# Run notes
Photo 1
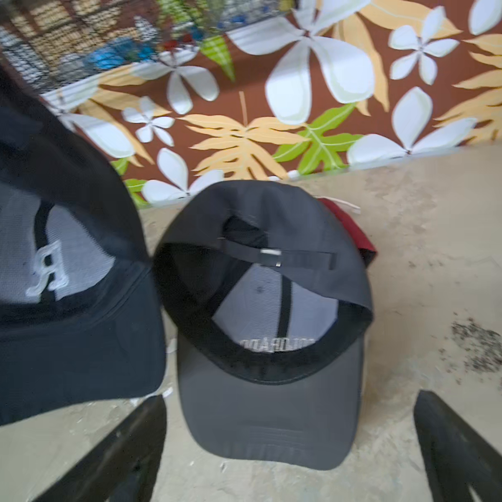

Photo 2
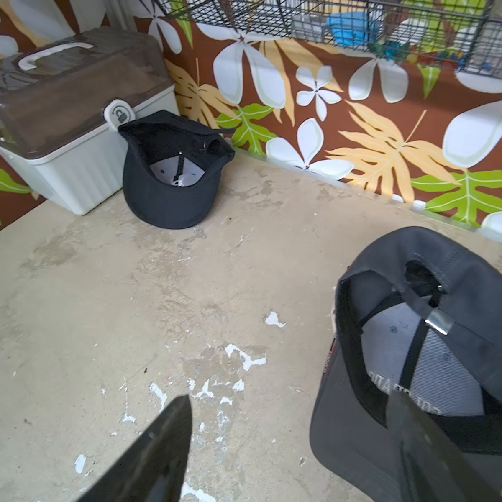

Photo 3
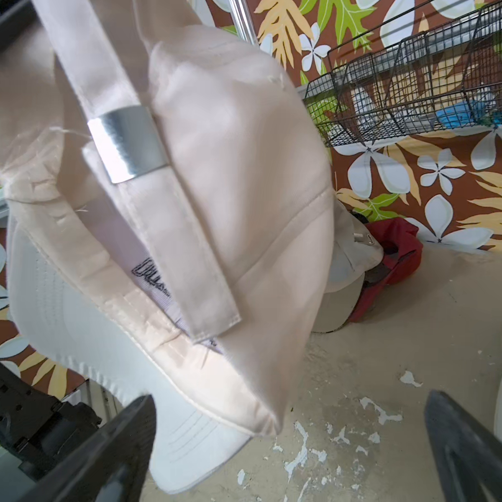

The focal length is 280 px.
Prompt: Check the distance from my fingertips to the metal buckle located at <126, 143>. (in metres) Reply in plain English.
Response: The gap between the jaw tips and the metal buckle located at <126, 143> is about 0.108 m.

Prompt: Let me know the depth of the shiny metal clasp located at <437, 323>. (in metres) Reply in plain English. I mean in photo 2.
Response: The shiny metal clasp located at <437, 323> has a depth from the camera of 0.285 m.

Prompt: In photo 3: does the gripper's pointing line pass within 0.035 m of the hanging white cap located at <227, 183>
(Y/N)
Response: N

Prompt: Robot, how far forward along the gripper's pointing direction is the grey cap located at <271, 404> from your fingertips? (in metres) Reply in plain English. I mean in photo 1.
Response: For the fingertips to be even with the grey cap located at <271, 404>, the arm must advance 0.117 m.

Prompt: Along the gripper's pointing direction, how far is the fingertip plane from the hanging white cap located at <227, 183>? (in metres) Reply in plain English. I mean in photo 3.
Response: Only counting the approach direction, the hanging white cap located at <227, 183> is forward of the fingertip plane by 0.054 m.

